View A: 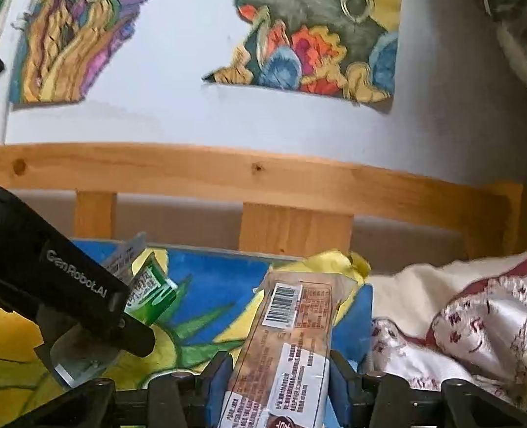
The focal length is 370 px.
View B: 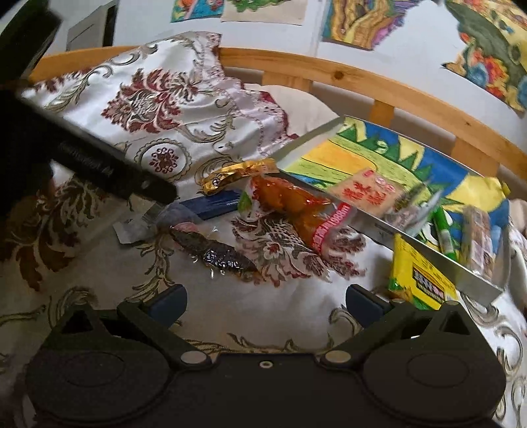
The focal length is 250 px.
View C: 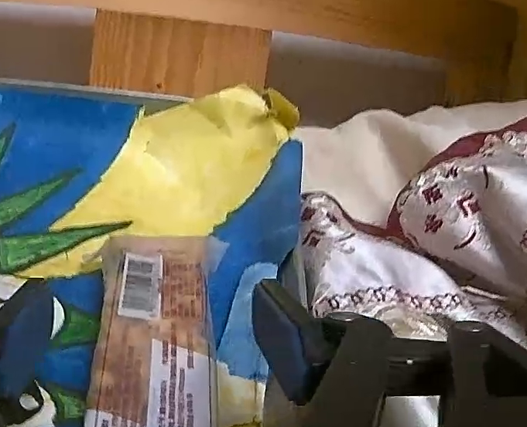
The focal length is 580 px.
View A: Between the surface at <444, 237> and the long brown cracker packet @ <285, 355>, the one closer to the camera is the long brown cracker packet @ <285, 355>.
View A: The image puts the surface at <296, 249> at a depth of 38 cm.
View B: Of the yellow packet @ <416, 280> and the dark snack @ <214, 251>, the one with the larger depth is the dark snack.
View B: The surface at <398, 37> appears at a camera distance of 36 cm.
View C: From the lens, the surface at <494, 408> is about 7 cm away.
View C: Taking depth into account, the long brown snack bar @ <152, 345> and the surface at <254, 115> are 16 cm apart.
